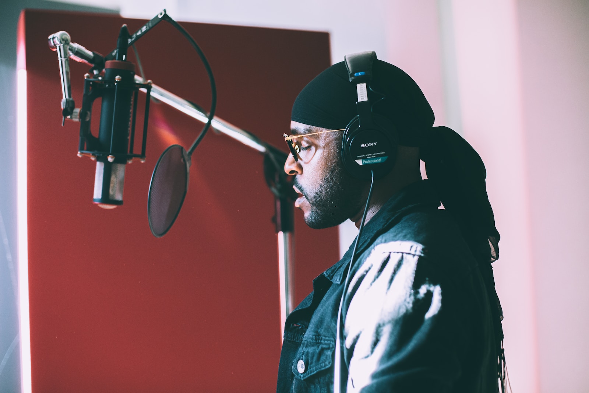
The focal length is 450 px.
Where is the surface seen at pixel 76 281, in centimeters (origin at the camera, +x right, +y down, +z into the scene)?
(-72, 28, 149)

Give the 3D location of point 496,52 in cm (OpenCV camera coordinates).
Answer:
(79, -56, 175)

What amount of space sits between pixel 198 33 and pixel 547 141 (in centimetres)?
136

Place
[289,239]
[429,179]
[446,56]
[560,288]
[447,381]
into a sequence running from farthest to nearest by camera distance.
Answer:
[446,56], [560,288], [289,239], [429,179], [447,381]

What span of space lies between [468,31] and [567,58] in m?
0.40

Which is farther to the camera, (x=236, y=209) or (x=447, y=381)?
(x=236, y=209)

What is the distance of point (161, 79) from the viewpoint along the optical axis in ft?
5.35

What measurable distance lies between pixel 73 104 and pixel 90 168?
738mm

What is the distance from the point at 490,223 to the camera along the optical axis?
2.76 ft

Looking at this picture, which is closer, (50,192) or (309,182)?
(309,182)

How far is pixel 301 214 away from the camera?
177 centimetres

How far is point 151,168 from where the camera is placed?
1.61m

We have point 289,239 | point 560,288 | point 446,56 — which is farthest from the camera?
point 446,56

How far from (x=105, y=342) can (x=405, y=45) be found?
5.38ft

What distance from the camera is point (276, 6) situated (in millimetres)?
1796

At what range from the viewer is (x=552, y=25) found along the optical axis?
167 cm

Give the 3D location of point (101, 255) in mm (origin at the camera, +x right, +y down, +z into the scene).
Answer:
(-656, 200, 1521)

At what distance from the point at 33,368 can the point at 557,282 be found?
1813 millimetres

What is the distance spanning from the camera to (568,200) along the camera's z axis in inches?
64.7

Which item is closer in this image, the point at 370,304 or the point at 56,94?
the point at 370,304

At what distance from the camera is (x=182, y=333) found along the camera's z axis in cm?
158

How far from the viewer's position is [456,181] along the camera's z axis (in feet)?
2.84

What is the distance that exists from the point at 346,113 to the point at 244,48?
1.00 meters
